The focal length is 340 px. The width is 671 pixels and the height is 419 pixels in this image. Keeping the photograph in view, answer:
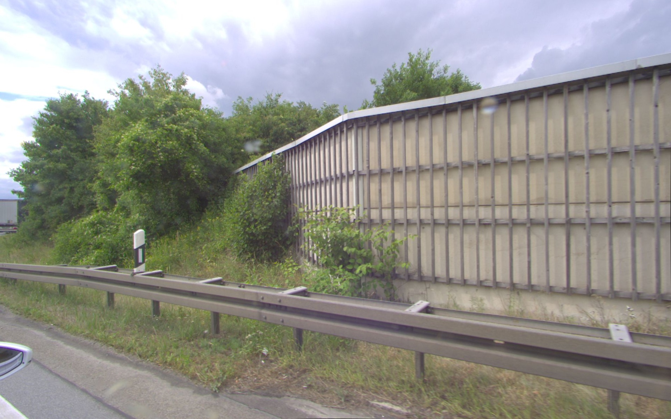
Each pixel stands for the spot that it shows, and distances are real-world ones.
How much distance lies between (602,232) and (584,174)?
67 cm

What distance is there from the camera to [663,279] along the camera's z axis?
3.59 m

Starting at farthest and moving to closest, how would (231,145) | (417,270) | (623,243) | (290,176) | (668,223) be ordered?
(231,145) > (290,176) > (417,270) > (623,243) > (668,223)

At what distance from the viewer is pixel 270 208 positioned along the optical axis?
7.93 m

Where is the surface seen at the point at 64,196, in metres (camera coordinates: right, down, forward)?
(-15.31, -1.06, 19.37)

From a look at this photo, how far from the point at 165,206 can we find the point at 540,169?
1113 cm

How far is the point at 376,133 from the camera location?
5386 mm

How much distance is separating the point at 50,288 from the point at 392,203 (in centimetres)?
712

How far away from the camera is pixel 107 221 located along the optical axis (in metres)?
10.9

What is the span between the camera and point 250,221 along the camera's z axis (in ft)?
25.6

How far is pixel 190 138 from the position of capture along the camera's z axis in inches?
451

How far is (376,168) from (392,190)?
0.47 m

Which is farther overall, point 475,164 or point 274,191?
point 274,191

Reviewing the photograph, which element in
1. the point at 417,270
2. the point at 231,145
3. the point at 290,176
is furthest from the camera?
the point at 231,145

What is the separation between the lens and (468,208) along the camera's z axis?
4689 mm

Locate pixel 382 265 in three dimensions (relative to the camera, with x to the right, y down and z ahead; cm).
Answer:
(70, 72, 519)

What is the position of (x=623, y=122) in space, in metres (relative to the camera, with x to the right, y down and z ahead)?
(3.22, -1.01, 3.84)

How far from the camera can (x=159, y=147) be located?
35.4 feet

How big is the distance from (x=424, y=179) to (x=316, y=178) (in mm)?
2374

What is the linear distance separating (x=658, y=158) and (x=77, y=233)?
1577cm

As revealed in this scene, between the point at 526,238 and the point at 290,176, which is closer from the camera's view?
the point at 526,238

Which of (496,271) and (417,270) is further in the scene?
(417,270)

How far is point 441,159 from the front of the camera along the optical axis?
16.0 feet
